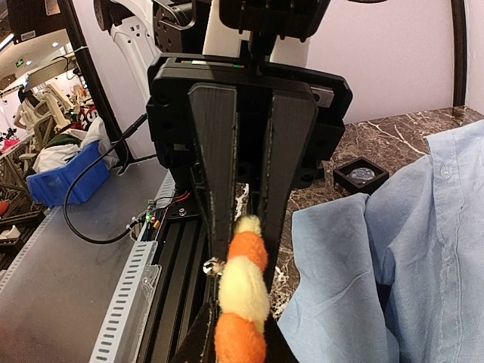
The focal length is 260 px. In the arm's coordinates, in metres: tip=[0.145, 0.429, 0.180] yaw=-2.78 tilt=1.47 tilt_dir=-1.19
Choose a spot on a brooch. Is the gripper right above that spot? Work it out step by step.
Brooch: at (212, 267)
Going straight down, the gripper lands at: (236, 313)
Gap right in the image ≈ -0.001 m
Gap up in the image ≈ -0.002 m
Image right, in the arm's axes = (cos(yaw), sin(yaw)) = (cos(-2.78), sin(-2.78)) = (-0.935, -0.354)
Image up, in the arm's axes = (-sin(yaw), cos(yaw)) = (0.354, -0.935)
Move = gap right × image right + gap up × image up = -0.001 × (-0.935, -0.354) + (-0.002) × (0.354, -0.935) = (0.000, 0.002) m
Target = tip + move = (0.145, 0.429) + (0.000, 0.002) = (0.145, 0.431) m
Length of the move = √(0.000² + 0.002²) = 0.002 m
Lined up (within 0.02 m)? 0.002 < 0.02, so yes
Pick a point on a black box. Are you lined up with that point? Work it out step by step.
Black box: at (362, 174)
Going straight down, the gripper lands at: (236, 313)
Gap right in the image ≈ 0.182 m
Gap up in the image ≈ 0.285 m
Image right, in the arm's axes = (cos(yaw), sin(yaw)) = (cos(-2.78), sin(-2.78)) = (-0.935, -0.354)
Image up, in the arm's axes = (-sin(yaw), cos(yaw)) = (0.354, -0.935)
Move = gap right × image right + gap up × image up = 0.182 × (-0.935, -0.354) + 0.285 × (0.354, -0.935) = (-0.069, -0.331) m
Target = tip + move = (0.145, 0.429) + (-0.069, -0.331) = (0.076, 0.098) m
Length of the move = √((-0.069)² + (-0.331)²) = 0.338 m
Lined up (within 0.02 m)? 0.338 ≥ 0.02, so no
